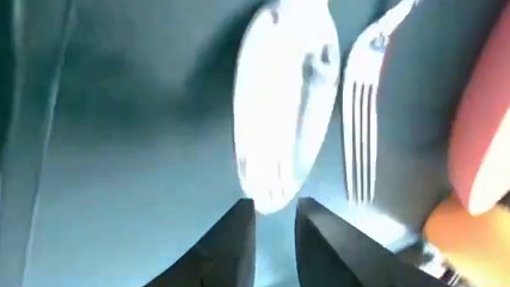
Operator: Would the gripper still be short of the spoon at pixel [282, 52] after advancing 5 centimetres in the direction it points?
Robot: no
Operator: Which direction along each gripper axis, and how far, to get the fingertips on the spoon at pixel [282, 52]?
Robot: 0.2 centimetres right, 4.2 centimetres up, 2.3 centimetres forward
